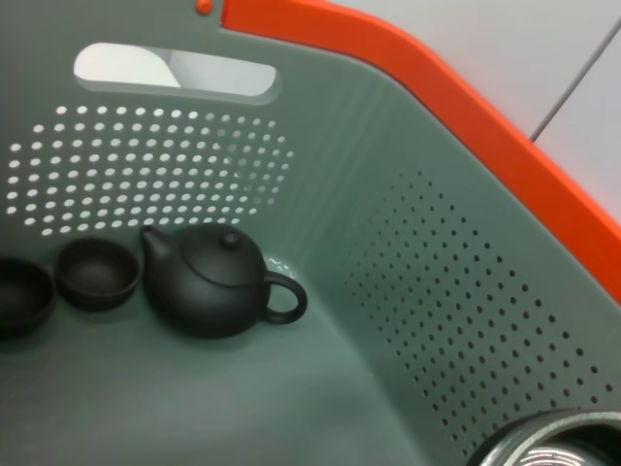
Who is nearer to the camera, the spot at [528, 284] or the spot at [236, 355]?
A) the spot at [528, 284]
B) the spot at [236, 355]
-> A) the spot at [528, 284]
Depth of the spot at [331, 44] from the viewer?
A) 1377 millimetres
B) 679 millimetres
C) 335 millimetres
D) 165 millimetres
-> C) 335 millimetres
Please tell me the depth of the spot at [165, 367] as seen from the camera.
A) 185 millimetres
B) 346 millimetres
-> B) 346 millimetres
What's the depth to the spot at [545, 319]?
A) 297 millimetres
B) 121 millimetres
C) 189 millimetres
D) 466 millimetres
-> A) 297 millimetres
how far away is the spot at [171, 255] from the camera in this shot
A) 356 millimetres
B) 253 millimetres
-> A) 356 millimetres
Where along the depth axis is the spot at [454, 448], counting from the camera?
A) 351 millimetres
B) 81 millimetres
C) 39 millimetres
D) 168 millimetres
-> A) 351 millimetres
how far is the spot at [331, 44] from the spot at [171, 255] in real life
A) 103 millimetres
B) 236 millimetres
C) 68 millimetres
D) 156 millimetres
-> D) 156 millimetres
